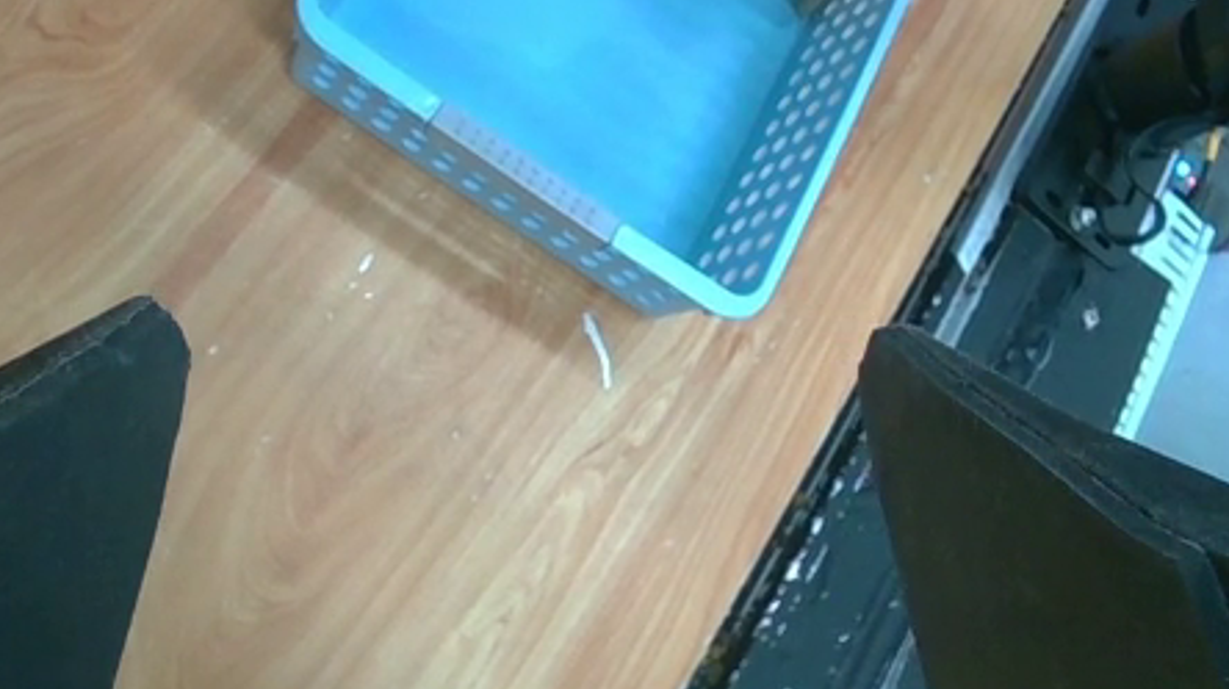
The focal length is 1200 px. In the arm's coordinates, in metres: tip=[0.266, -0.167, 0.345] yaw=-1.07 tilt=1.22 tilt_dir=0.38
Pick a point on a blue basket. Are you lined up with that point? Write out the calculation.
Blue basket: at (488, 134)
Spot straight below the gripper: (255, 496)
Gap right in the image ≈ 0.065 m
Gap up in the image ≈ 0.125 m
Image right, in the arm's axes = (cos(yaw), sin(yaw)) = (cos(-1.07), sin(-1.07)) = (0.480, -0.877)
Image up, in the arm's axes = (-sin(yaw), cos(yaw)) = (0.877, 0.480)
Move = gap right × image right + gap up × image up = 0.065 × (0.480, -0.877) + 0.125 × (0.877, 0.480) = (0.141, 0.003) m
New position = tip + move = (0.266, -0.167) + (0.141, 0.003) = (0.407, -0.164) m
Distance to move = √(0.141² + 0.003²) = 0.141 m
Lined up (within 0.02 m)? 0.141 ≥ 0.02, so no
